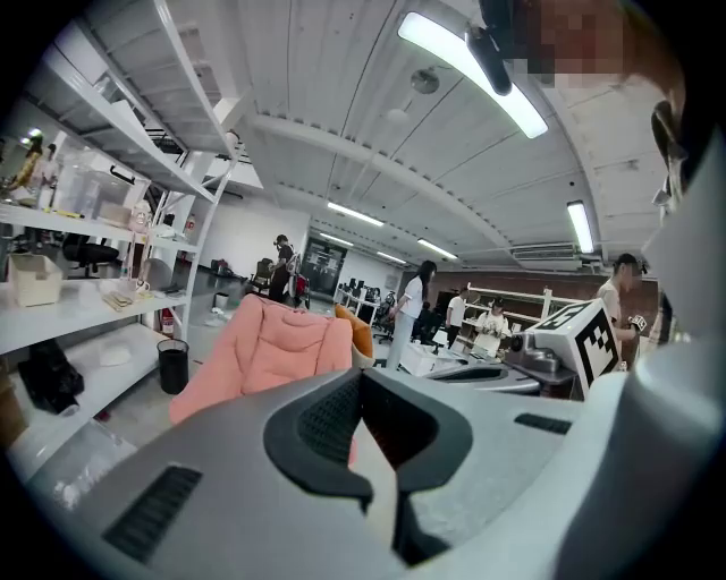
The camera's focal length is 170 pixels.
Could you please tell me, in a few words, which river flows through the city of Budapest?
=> The Danube
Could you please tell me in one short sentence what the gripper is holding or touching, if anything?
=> The gripper doesn't appear to be holding anything.
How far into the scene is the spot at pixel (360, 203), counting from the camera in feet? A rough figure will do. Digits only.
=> 12
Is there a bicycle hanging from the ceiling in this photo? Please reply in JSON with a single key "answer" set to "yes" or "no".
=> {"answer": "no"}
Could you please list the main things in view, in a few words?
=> Pink chair, shelves, black bin, people, ceiling lights, patterned cube
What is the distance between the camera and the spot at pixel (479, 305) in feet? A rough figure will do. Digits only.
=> 13
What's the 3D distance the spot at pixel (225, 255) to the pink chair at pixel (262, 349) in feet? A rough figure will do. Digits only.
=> 16
